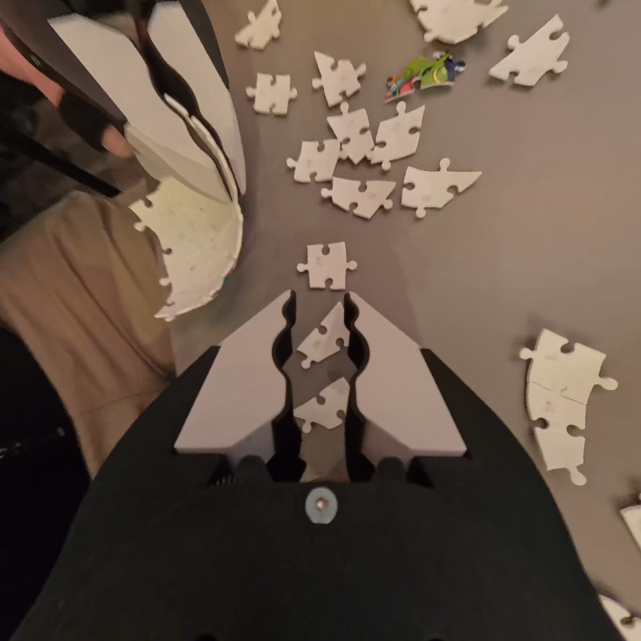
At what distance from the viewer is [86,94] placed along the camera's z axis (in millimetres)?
121

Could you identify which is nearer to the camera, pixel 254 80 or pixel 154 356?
pixel 254 80

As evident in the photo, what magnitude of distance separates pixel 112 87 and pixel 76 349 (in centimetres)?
22.6

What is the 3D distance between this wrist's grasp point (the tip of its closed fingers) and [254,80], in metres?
0.181

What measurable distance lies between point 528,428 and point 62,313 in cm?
37.7

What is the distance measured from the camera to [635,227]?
134mm

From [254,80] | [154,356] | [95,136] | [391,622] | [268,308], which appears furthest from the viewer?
[154,356]

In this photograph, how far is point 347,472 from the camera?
0.161 meters

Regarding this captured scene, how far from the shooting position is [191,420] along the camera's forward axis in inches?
2.70

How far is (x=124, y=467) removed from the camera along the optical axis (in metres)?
0.059

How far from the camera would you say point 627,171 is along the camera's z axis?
136mm

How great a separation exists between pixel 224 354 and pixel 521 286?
0.504 feet

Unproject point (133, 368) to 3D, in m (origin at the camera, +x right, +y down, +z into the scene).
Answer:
(-0.194, 0.050, 0.280)

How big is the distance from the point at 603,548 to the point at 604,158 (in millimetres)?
192

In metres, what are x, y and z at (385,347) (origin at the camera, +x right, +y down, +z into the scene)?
(0.023, 0.009, 0.095)

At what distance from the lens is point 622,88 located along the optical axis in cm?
14.0

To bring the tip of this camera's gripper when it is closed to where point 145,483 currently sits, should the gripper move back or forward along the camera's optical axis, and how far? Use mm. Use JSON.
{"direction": "back", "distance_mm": 96}

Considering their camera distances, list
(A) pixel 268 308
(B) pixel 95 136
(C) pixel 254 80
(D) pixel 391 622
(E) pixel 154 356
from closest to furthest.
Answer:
(D) pixel 391 622 < (A) pixel 268 308 < (B) pixel 95 136 < (C) pixel 254 80 < (E) pixel 154 356

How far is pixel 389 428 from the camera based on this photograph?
0.068 metres

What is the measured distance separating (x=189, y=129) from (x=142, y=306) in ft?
0.651

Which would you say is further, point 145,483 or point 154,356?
point 154,356

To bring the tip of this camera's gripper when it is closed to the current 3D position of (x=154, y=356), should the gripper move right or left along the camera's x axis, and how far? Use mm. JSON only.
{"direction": "left", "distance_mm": 185}

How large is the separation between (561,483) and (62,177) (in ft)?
6.205

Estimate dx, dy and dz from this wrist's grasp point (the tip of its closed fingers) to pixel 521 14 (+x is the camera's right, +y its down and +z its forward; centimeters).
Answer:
(11.6, -16.3, 0.4)

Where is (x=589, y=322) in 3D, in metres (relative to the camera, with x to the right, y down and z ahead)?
(0.136, 0.001, 0.136)

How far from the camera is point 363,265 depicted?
169 mm
